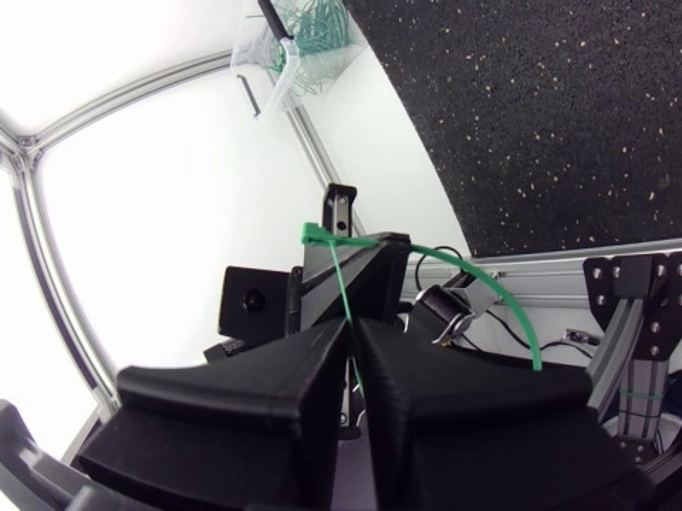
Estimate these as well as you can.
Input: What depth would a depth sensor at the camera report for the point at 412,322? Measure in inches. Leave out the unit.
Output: 18.6
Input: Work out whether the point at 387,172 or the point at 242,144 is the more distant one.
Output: point at 242,144
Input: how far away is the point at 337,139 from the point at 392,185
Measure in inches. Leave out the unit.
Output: 7.8
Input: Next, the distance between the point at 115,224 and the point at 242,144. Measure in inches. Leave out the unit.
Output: 15.1
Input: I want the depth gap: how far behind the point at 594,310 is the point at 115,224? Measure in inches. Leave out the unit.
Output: 12.5
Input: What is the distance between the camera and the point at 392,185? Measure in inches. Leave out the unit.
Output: 25.6
